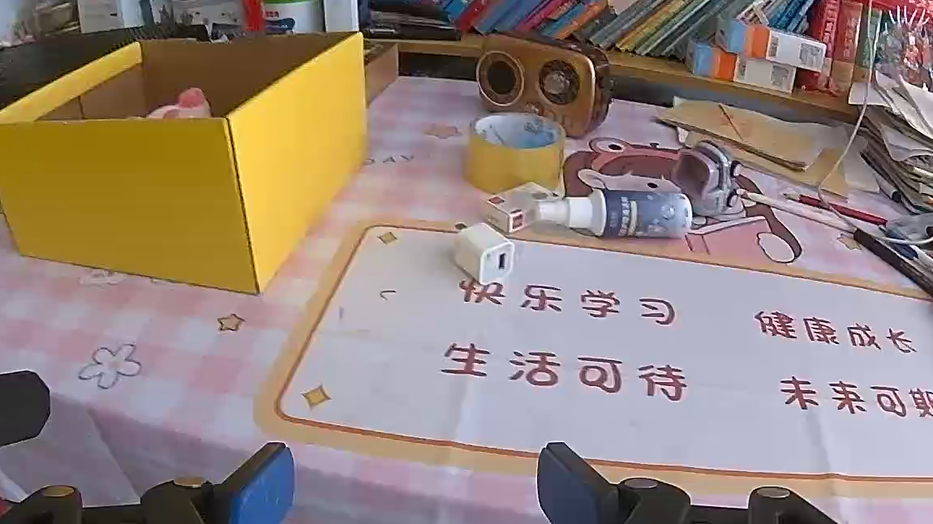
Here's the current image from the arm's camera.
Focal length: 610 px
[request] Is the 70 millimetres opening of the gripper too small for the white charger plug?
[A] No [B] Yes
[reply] A
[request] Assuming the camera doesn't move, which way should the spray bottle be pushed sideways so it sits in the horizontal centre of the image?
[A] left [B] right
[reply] A
